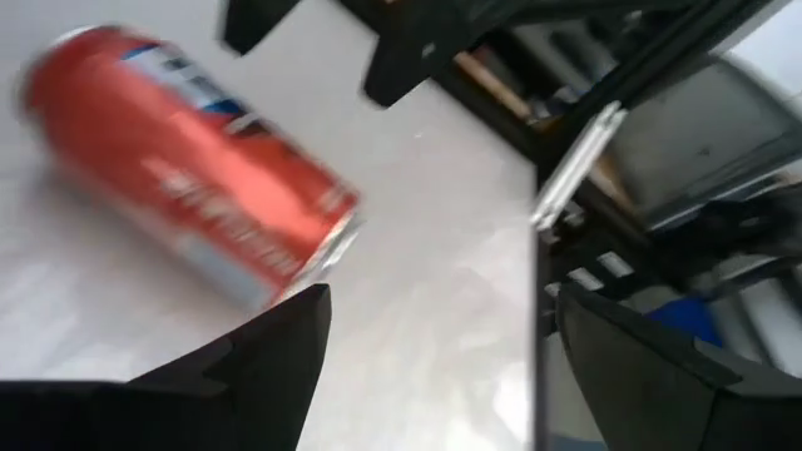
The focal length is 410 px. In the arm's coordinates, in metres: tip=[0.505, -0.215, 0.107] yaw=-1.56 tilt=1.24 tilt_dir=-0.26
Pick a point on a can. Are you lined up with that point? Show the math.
Can: pixel (154, 138)
Where the gripper would land if lowered straight down: (277, 418)
Gap right in the picture ≈ -0.085 m
Gap up in the picture ≈ 0.053 m
Picture right, in the arm's axes = (cos(yaw), sin(yaw)) = (cos(-1.56), sin(-1.56)) = (0.011, -1.000)
Picture up, in the arm's axes = (-sin(yaw), cos(yaw)) = (1.000, 0.011)
Move = gap right × picture right + gap up × picture up = -0.085 × (0.011, -1.000) + 0.053 × (1.000, 0.011) = (0.052, 0.086) m
Target = tip + move = (0.505, -0.215) + (0.052, 0.086) = (0.557, -0.129) m
Length of the move = √(0.052² + 0.086²) = 0.100 m
Lined up (within 0.02 m)? 0.100 ≥ 0.02, so no
